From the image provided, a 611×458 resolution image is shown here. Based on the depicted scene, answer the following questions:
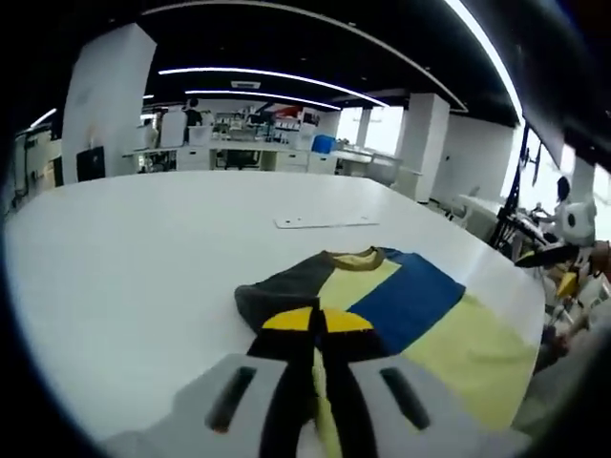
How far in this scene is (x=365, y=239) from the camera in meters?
0.463

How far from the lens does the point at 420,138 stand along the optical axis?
11.181ft

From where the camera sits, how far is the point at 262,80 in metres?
4.463

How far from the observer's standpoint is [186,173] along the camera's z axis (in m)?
0.772

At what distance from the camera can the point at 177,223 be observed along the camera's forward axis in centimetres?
38.9

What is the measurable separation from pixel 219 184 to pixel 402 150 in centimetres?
420.8

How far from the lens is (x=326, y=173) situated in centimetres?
251.5

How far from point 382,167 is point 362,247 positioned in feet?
8.088

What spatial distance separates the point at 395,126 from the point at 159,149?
17.434ft

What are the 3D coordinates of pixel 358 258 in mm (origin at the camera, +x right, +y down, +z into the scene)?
(84, 60, 376)

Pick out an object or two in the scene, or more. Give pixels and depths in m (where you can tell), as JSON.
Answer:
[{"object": "dark grey sleeve", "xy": [277, 290]}, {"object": "thin flat white sheet", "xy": [324, 222], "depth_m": 0.514}, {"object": "blue chest band", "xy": [410, 300]}]

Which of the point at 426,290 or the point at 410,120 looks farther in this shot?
the point at 410,120

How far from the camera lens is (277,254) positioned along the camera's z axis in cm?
35.9

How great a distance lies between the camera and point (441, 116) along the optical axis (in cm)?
313.7

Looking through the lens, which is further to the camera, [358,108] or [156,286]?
[358,108]

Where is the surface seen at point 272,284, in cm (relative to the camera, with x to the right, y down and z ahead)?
(-6.0, 8.4, 27.8)

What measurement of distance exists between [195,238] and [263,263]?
0.163m

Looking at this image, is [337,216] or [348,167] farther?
[348,167]
